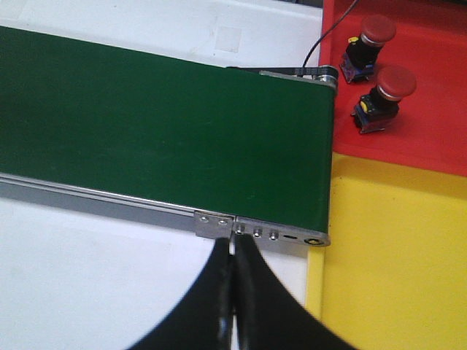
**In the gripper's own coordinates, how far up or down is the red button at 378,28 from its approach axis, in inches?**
The TCP, moving up or down in the gripper frame to center on the red button at 378,28, needs to go 2.9 in up.

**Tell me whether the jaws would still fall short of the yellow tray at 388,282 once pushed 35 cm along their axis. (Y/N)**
N

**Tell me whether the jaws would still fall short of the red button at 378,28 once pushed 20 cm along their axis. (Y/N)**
Y

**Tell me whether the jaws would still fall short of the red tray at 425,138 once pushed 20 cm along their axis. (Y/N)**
Y

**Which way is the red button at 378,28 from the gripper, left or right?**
It's right for the red button at 378,28.

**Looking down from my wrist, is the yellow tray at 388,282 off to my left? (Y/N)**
N

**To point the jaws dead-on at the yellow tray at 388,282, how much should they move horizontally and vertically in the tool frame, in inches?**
Move the gripper 5.7 in to the right and 6.0 in down.

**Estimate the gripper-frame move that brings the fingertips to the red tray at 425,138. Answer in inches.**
Measured from the fingertips in the gripper frame, the red tray at 425,138 lies 8.7 in to the right, 1.8 in down and 12.2 in forward.

